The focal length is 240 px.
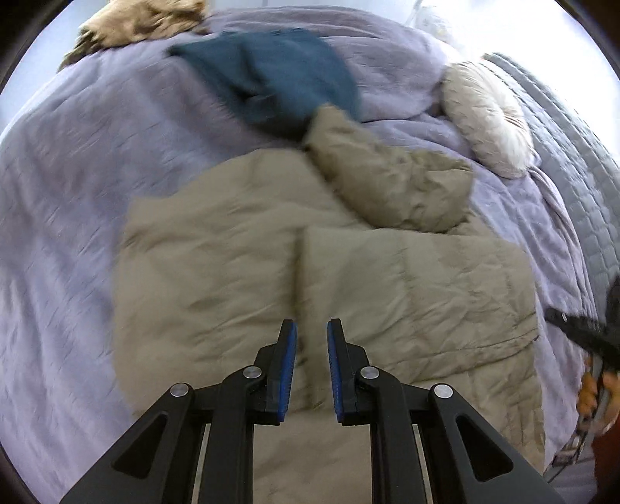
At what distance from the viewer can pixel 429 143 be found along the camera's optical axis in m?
0.394

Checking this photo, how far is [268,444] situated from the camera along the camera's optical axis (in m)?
0.136

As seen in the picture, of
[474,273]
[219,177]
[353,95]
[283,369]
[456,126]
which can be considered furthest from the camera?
[456,126]

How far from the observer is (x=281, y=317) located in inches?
6.28

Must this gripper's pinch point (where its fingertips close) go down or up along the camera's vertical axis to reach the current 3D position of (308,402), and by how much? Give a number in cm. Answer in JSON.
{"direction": "down", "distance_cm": 6.3}

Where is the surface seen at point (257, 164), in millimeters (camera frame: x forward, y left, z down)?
(193, 47, -87)

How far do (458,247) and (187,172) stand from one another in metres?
0.281

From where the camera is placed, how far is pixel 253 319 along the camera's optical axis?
0.500ft

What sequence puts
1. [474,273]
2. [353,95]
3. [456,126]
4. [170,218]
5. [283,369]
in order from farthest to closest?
[456,126] → [353,95] → [474,273] → [170,218] → [283,369]

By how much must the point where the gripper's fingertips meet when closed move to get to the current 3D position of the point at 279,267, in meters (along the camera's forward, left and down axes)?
(0.038, 0.023, -0.034)

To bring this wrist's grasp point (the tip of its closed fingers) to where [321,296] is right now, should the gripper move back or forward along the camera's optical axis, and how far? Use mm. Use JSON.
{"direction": "forward", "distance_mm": 45}

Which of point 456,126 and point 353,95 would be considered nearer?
point 353,95

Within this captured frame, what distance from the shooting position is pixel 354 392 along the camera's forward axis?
0.069 meters

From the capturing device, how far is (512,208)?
1.343ft

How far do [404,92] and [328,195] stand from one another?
396 mm

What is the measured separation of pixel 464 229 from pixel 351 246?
0.595 ft

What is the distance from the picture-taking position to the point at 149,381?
11.7 centimetres

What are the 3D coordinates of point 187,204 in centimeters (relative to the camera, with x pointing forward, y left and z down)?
(16.5, 9.6, -4.8)

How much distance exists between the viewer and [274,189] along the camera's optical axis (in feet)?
0.620

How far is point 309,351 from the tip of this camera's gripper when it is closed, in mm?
40

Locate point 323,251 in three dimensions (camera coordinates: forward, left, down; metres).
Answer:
(0.184, -0.009, -0.011)

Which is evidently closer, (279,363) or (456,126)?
(279,363)

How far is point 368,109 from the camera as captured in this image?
0.353m

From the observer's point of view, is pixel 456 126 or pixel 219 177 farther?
pixel 456 126

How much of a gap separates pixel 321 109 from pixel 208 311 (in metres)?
0.214

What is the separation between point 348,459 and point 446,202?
0.280m
